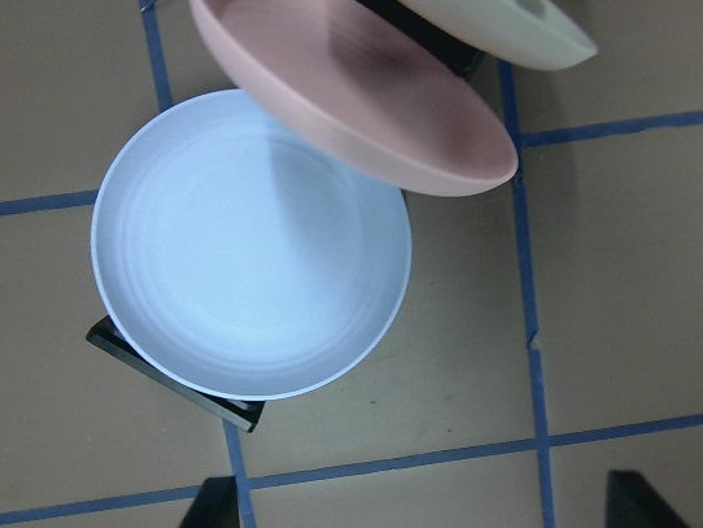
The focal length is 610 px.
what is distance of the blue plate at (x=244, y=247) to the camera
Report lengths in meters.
Roughly 0.436 m from the viewpoint.

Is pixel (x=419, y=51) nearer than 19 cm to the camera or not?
No.

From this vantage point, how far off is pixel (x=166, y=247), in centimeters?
42.6 cm.

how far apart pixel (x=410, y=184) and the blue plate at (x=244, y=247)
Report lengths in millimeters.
Somewhere around 198 mm.

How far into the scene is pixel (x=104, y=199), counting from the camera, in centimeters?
I'd estimate 38.7 cm.

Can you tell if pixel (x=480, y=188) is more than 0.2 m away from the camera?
Yes.

